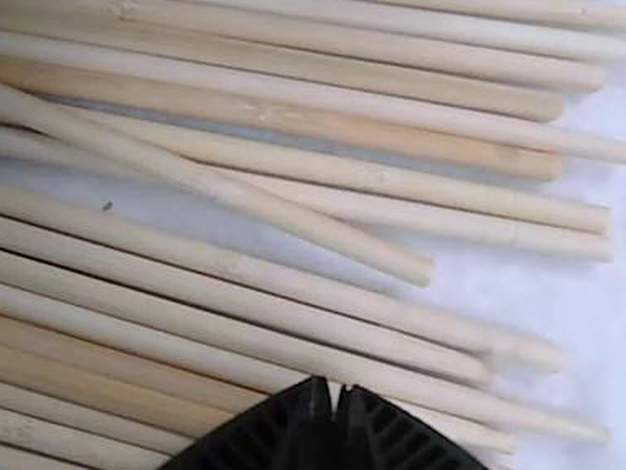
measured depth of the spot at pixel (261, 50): 16.7 centimeters.
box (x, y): No box visible.
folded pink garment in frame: No.
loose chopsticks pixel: (231, 195)
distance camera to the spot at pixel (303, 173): 15.9 centimeters.
